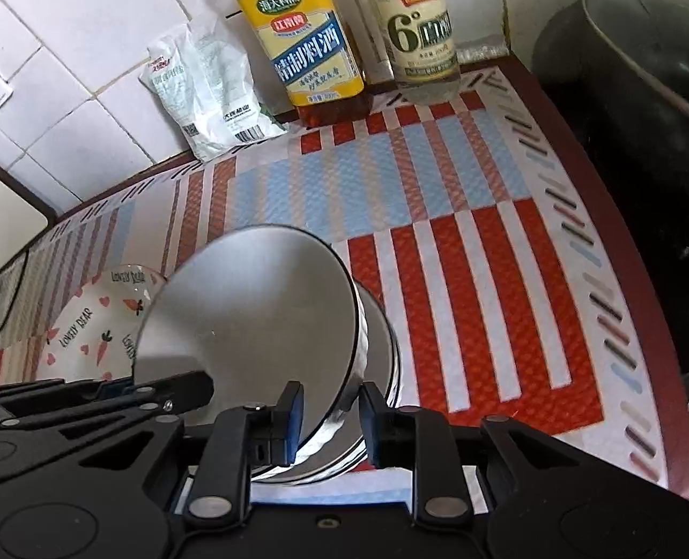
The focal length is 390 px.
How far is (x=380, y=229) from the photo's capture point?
0.303 meters

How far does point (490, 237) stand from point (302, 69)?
215mm

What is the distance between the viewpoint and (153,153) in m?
0.448

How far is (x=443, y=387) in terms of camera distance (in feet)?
0.776

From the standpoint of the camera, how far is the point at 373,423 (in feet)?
0.330

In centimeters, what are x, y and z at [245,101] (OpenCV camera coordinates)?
(-9.5, -17.7, 35.6)

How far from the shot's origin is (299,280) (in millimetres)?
164

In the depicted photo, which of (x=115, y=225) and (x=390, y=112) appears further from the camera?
(x=115, y=225)

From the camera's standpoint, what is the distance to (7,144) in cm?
36.2

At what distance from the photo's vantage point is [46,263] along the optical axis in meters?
0.456

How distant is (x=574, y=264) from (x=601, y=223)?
0.145 feet

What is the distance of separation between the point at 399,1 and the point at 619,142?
0.668 ft

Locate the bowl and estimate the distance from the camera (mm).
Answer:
(254, 312), 172 mm

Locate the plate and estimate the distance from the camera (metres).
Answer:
(88, 328), 0.319 metres

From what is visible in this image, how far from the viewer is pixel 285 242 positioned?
0.166m

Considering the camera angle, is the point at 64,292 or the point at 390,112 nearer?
the point at 390,112

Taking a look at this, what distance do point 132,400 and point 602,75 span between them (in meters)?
0.359

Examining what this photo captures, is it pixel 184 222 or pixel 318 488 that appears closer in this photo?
pixel 318 488

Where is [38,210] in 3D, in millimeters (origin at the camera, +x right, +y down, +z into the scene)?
(-446, -110, 451)
